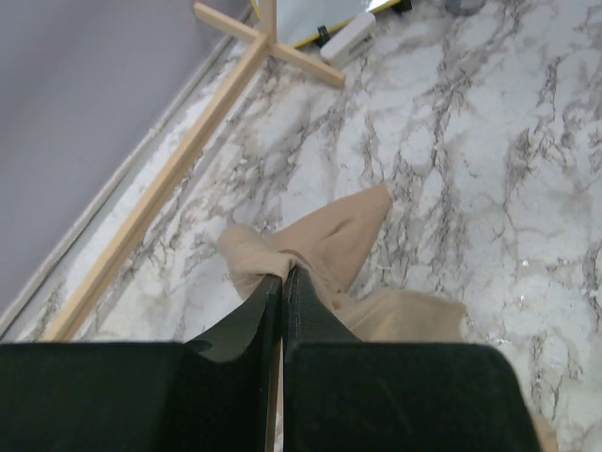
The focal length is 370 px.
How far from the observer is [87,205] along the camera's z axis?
570 millimetres

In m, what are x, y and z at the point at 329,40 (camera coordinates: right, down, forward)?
(0.041, -0.310, 0.596)

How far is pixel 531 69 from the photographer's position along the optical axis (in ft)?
1.81

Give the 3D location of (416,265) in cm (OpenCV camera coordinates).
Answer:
(14.1, 4.3, 46.7)

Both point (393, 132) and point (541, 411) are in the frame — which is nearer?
point (541, 411)

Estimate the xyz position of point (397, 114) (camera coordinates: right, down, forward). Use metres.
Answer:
(0.140, -0.175, 0.554)

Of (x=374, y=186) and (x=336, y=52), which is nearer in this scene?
(x=374, y=186)

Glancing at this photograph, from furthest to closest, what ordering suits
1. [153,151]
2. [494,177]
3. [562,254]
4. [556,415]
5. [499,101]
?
[153,151], [499,101], [494,177], [562,254], [556,415]

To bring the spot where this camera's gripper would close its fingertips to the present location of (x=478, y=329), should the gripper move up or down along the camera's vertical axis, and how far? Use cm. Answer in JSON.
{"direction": "down", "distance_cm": 9.6}

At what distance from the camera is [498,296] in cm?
44.0

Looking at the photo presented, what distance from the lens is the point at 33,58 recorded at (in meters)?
0.42

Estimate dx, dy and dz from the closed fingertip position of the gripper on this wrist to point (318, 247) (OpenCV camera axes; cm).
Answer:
(2.5, 0.3, 33.5)

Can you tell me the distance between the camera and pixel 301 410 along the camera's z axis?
1.18 inches

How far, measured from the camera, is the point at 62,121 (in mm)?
484

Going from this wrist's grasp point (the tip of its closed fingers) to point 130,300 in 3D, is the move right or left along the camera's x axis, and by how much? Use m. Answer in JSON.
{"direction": "left", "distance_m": 0.231}

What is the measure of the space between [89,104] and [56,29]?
97mm

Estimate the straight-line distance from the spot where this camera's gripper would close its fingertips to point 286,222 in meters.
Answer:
0.36

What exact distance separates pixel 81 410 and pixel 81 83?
0.57 meters

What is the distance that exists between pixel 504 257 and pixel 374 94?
0.30m

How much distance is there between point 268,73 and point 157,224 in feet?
1.01

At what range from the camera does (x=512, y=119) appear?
525 mm

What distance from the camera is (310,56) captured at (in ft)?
2.02

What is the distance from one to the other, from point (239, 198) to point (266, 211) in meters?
0.05

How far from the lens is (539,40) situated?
1.866 feet

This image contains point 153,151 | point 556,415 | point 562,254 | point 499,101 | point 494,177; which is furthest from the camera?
point 153,151

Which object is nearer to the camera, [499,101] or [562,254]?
[562,254]

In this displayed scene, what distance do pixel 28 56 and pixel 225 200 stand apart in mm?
281
